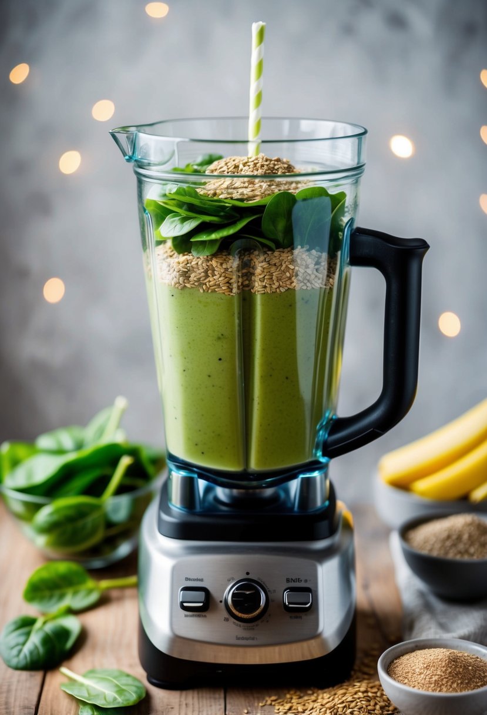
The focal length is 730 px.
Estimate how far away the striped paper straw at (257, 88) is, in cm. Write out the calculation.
Edges: (258, 22), (253, 156)
Actual span: about 12.6 cm
Span in pixels = sqrt((258 - 253)^2 + (156 - 22)^2) = 134 px
Depth = focal length * actual span / span in pixels = 730 * 12.6 / 134 = 68.6 cm
